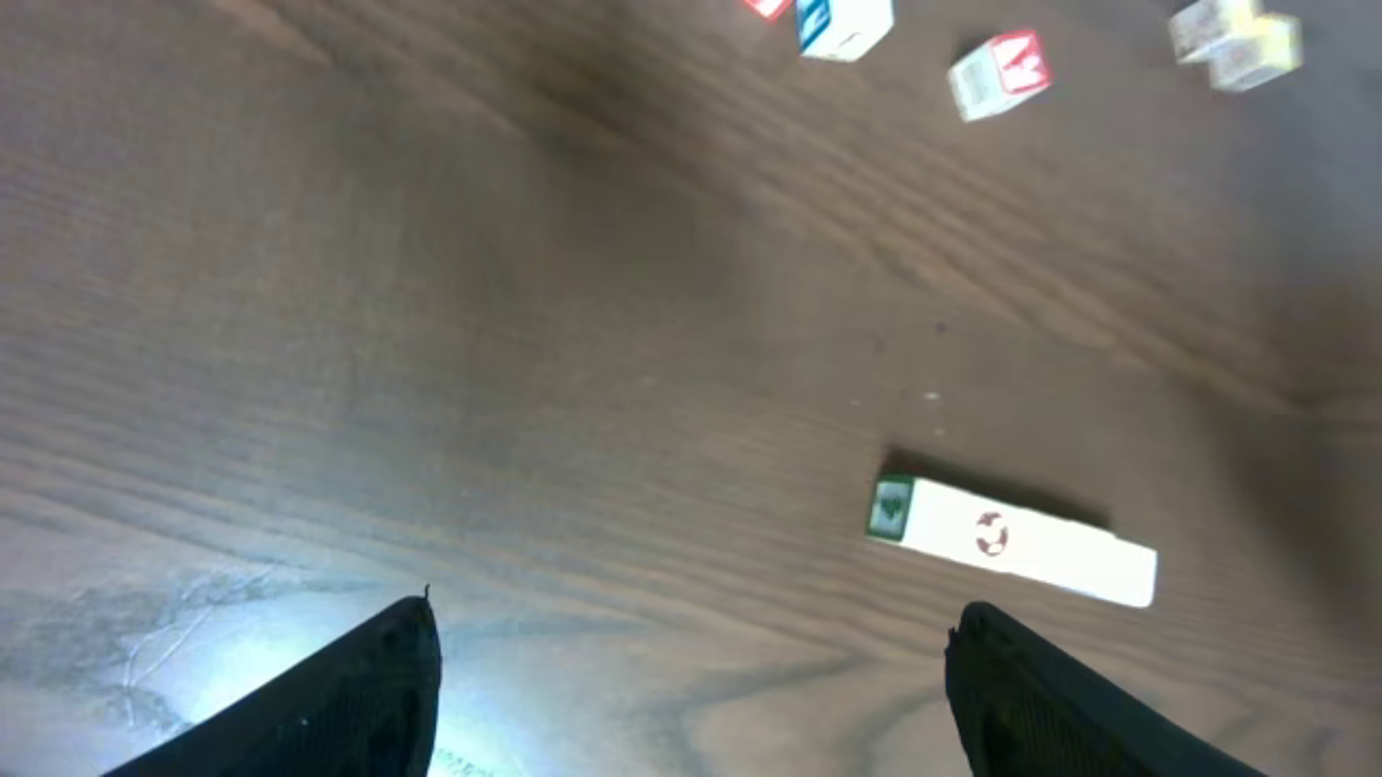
To set a cup at the far left of the pair in the image, next to which object should it go, the small whitish printed cube at (1259, 57) or the whitish block at (981, 532)?
1) the small whitish printed cube
2) the whitish block
2
If a tool sweeps the whitish block at (981, 532) rightward in the camera image, does the whitish block at (981, 532) get closer to the small whitish printed cube at (1259, 57)?
1) yes
2) no
1
